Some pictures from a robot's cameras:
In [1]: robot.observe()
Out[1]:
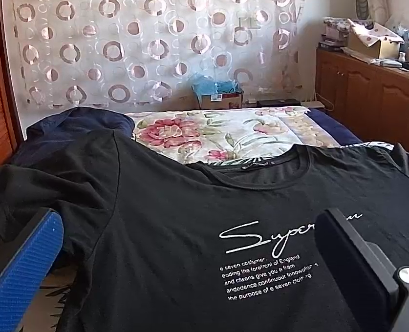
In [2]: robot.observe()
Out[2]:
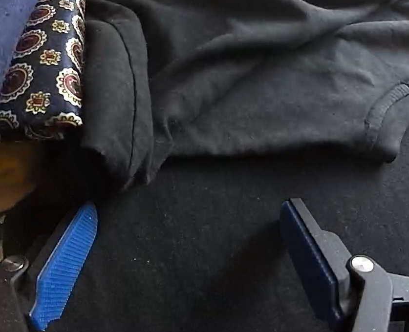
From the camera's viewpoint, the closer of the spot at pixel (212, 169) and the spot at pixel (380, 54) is the spot at pixel (212, 169).
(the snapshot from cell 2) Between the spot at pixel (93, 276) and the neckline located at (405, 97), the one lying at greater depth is the neckline located at (405, 97).
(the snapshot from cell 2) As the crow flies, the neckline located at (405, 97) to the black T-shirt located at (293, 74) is 0.3 feet.
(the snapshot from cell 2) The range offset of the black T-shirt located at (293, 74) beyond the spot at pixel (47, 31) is 0.2 feet.
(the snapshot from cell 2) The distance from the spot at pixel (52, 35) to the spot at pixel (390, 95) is 0.6 feet.
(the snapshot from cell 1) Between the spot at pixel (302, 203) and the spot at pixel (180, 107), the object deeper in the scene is the spot at pixel (180, 107).
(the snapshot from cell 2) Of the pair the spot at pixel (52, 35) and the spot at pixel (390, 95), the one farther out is the spot at pixel (390, 95).
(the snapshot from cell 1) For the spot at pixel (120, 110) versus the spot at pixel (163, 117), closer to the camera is the spot at pixel (163, 117).
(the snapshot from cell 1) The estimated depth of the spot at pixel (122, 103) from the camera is 6.9 feet.
